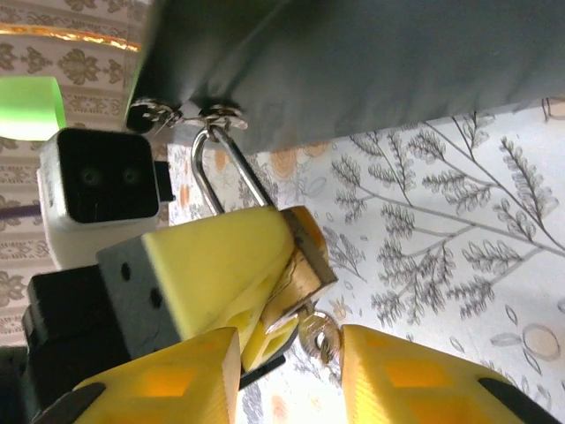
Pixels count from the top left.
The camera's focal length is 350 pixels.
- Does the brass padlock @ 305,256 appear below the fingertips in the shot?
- No.
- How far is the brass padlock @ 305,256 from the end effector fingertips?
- 2.4 cm.
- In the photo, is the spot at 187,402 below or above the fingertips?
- The spot at 187,402 appears below the fingertips in the photo.
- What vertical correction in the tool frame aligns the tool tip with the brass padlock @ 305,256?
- The gripper should go 2.1 cm up.
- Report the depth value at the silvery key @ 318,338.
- Depth: 9.6 cm.
